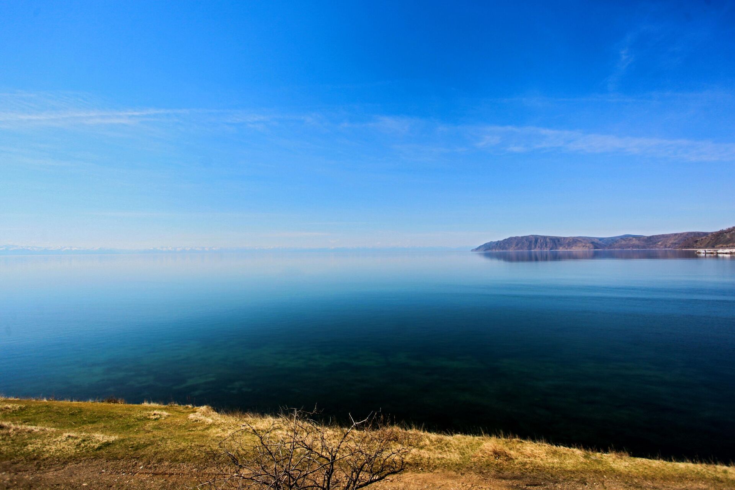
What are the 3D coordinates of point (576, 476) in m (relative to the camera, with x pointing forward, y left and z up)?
(11.71, -7.14, -7.92)

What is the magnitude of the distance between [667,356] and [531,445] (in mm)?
22090

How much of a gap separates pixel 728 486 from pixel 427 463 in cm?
946

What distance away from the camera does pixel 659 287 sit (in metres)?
69.4

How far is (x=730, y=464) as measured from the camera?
13055 mm

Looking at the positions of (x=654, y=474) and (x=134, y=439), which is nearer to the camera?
(x=654, y=474)

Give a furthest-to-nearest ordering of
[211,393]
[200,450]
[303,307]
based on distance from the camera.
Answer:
[303,307]
[211,393]
[200,450]

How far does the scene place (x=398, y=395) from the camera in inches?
866

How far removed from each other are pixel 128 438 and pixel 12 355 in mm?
29618

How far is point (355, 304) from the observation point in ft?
181

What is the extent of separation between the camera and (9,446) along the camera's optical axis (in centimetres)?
1323

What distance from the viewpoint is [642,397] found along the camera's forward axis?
812 inches

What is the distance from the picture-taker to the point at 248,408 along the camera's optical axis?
20.8m

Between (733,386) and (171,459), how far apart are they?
105ft

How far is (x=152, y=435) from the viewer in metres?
14.9

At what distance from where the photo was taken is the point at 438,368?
26.6m

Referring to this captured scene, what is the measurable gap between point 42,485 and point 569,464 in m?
17.8

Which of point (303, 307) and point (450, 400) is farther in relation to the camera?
point (303, 307)

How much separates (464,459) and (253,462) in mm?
7780

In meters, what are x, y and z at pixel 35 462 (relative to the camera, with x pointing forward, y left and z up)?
(12.22, 11.82, -7.75)

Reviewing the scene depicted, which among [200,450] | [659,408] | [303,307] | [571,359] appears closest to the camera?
[200,450]

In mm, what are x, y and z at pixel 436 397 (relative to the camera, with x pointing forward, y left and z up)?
(21656, -4388, -9634)

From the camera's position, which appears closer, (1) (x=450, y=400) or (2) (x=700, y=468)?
(2) (x=700, y=468)
